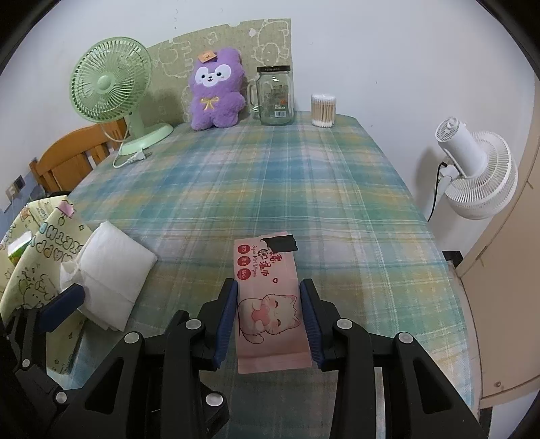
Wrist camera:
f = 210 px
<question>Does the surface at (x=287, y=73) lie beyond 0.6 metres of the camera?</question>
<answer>No</answer>
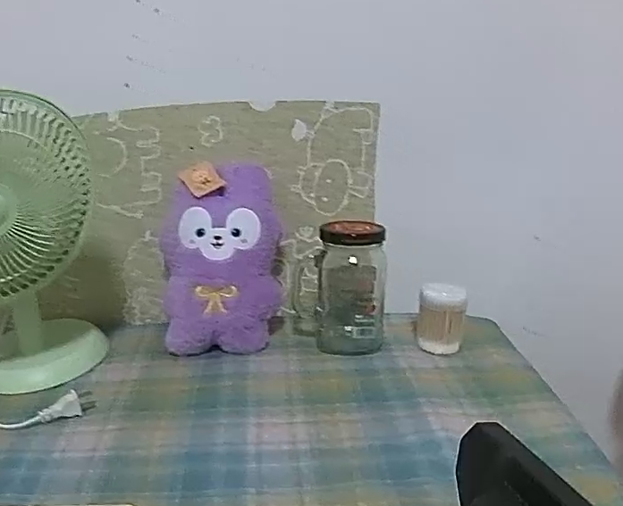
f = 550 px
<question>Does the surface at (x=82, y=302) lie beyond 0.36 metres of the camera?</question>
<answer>Yes</answer>
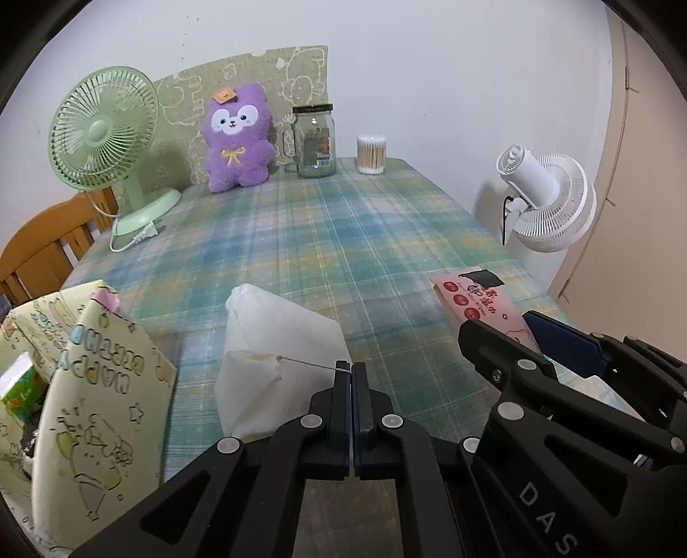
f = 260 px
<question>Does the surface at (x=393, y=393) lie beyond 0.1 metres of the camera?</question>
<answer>Yes</answer>
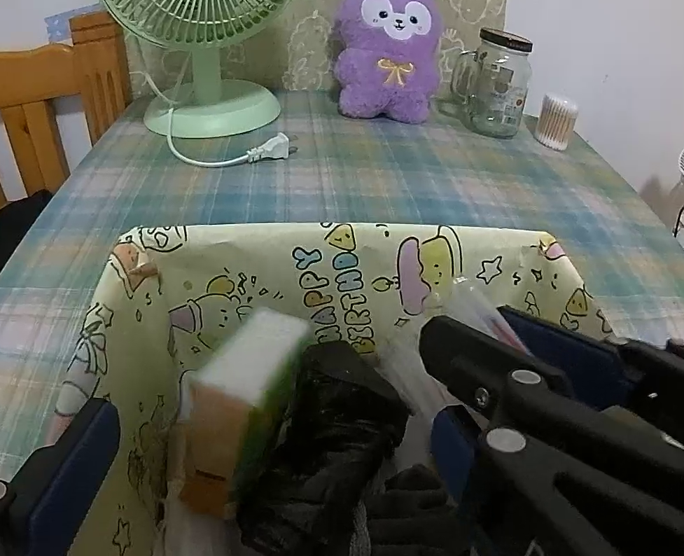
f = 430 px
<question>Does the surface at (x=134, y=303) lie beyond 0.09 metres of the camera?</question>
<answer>Yes</answer>
